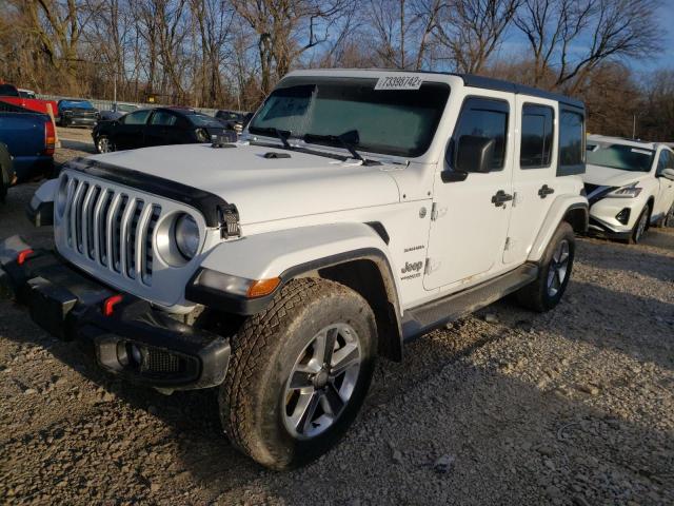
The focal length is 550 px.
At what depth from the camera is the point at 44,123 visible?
7.63 metres

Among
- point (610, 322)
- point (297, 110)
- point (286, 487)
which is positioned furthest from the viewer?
point (610, 322)

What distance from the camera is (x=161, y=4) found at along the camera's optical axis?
44.0m

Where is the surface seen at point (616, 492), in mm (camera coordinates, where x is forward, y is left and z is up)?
(2705, -1372, -1176)

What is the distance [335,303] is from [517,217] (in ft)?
7.77

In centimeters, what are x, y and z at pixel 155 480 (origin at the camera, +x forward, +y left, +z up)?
(256, 84, -105)

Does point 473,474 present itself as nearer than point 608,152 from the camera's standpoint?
Yes

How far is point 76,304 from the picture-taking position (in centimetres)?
249

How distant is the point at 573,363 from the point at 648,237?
721 cm

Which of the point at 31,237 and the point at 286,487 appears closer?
the point at 286,487

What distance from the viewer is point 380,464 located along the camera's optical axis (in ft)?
9.20

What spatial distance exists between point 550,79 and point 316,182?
118 feet

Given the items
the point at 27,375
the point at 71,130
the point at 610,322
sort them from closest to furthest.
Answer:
the point at 27,375, the point at 610,322, the point at 71,130

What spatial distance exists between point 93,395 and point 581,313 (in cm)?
442

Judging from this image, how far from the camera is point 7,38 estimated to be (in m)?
39.2

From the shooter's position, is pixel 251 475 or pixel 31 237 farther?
pixel 31 237

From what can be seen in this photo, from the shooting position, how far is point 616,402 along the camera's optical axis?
364 centimetres

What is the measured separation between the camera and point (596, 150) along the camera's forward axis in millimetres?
10211

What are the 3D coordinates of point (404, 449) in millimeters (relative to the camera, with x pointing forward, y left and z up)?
(2945, -363, -1049)

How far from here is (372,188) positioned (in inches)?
117

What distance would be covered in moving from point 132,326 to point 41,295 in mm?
633

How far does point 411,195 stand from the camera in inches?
124

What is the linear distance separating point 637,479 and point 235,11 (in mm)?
31194
